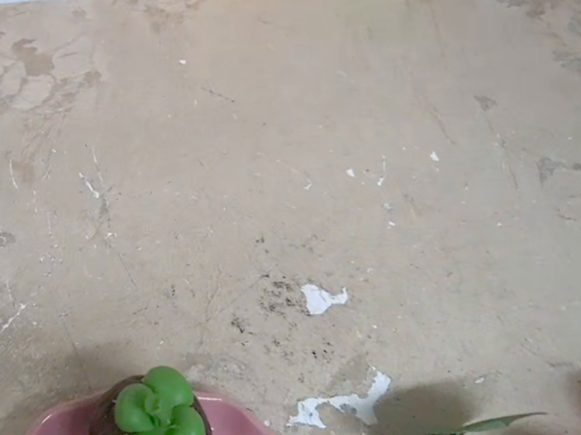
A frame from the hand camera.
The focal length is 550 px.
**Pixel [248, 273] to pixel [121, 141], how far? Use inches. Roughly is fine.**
approx. 5 in

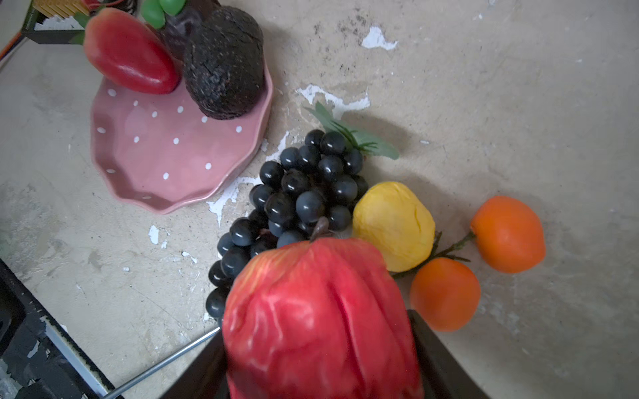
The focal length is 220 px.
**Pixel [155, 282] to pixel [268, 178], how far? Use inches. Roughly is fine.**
approx. 6 in

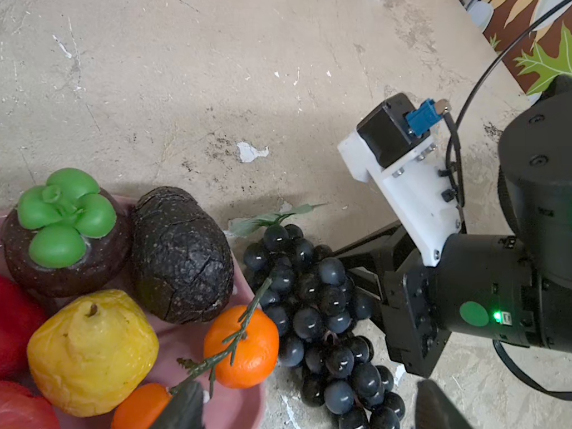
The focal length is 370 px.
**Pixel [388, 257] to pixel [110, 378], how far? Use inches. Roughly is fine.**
approx. 6 in

